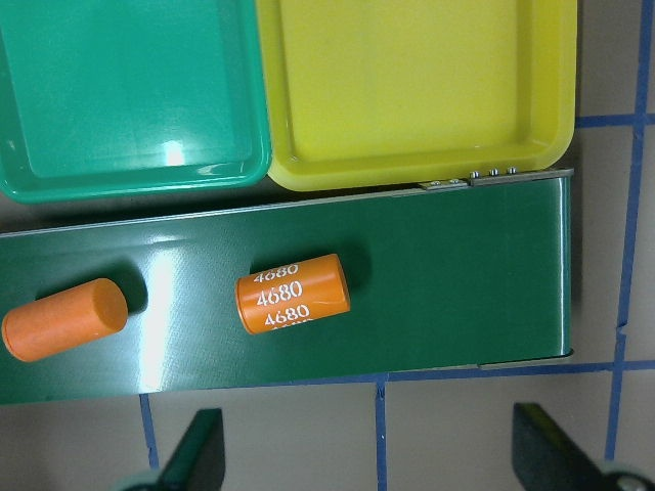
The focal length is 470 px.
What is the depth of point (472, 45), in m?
0.41
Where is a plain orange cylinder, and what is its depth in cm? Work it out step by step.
Pixel: (87, 312)
Endpoints: (55, 293), (73, 346)
Size in the image = √((73 - 55)² + (346 - 293)²) = 56 px
Real size ≈ 4.5 cm
Distance from the camera = focal length · real size / size in the image = 470 · 4.5 / 56 = 37.8 cm
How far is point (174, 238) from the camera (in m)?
0.38
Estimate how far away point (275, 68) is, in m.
0.40
